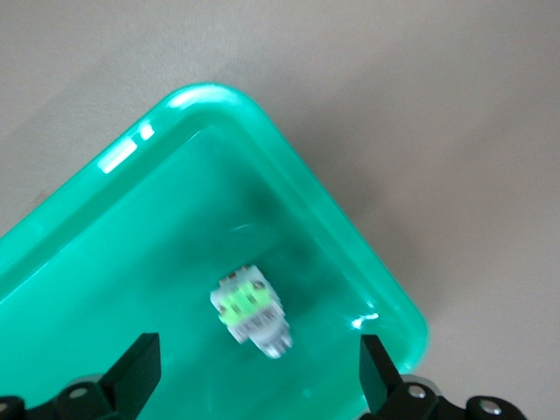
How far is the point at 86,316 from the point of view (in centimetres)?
22.9

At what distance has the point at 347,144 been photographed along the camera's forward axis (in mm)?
237

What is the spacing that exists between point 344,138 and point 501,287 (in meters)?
0.202

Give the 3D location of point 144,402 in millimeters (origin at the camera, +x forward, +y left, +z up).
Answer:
(135, 55, -75)

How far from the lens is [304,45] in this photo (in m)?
0.214

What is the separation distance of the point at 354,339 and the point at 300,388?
6.1cm

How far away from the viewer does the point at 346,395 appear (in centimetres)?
26.8

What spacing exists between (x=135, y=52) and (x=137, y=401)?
0.598 feet

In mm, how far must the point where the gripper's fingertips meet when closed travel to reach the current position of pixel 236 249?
87

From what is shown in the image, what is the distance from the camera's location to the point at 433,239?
0.890ft

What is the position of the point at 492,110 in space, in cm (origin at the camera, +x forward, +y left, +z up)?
(25.2, -15.7, 7.7)

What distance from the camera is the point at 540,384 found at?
13.42 inches

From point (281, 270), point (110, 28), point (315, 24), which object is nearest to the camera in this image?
point (110, 28)

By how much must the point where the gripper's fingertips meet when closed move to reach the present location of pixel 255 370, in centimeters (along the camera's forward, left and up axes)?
(10.4, 1.2, -6.2)

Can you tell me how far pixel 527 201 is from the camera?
0.919 ft

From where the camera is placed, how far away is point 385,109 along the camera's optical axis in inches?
9.29

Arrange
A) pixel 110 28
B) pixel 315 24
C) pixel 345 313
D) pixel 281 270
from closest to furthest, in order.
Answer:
pixel 110 28 < pixel 315 24 < pixel 281 270 < pixel 345 313

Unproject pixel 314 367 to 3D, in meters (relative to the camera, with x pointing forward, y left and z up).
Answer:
(0.279, -0.026, -0.126)

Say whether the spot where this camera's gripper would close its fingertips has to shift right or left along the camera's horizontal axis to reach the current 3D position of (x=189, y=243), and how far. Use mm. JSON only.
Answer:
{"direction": "left", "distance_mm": 53}

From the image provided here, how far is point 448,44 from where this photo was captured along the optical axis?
0.764 ft

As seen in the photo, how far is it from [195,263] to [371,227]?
13.2cm

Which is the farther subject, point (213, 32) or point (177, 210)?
point (177, 210)

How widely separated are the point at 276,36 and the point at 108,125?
117mm

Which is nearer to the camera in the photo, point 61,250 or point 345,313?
point 61,250

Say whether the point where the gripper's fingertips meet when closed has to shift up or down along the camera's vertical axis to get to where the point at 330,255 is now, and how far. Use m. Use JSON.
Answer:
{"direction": "up", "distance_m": 0.032}

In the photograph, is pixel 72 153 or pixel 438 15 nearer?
pixel 72 153

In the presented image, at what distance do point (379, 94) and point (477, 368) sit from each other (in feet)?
0.890
